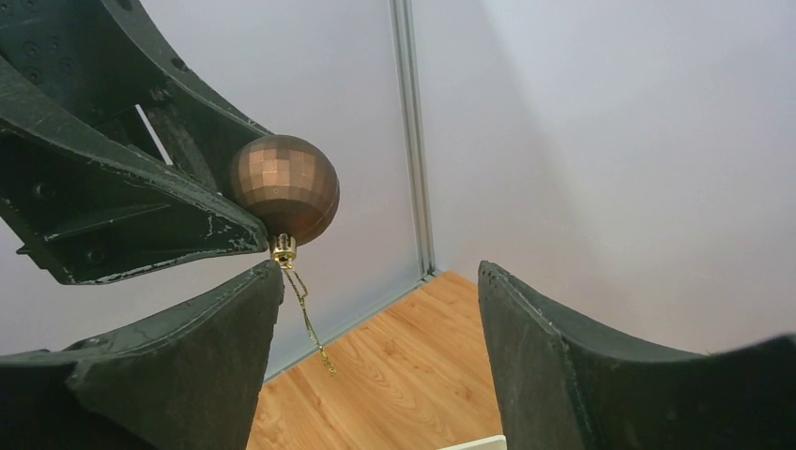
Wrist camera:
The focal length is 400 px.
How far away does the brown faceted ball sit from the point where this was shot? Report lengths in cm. 15.2 cm
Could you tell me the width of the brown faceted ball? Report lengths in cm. 4.5 cm
